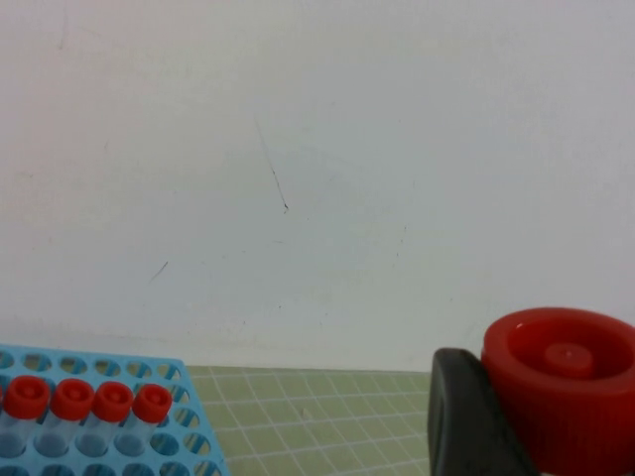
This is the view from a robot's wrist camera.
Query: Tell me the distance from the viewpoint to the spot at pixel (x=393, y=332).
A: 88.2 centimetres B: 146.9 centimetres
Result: A
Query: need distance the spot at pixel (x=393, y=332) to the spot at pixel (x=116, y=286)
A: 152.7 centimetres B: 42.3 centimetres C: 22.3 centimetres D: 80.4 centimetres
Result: B
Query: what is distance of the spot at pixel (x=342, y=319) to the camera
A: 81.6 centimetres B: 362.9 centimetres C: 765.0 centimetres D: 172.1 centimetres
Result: A
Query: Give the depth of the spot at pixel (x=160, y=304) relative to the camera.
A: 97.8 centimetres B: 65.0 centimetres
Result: B
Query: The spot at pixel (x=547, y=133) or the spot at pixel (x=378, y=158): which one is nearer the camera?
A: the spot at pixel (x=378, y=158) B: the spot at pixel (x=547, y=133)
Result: A
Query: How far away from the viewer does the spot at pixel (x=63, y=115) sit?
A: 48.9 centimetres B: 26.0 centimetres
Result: A
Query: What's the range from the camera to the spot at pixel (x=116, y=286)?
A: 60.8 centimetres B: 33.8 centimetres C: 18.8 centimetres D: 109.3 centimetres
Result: A
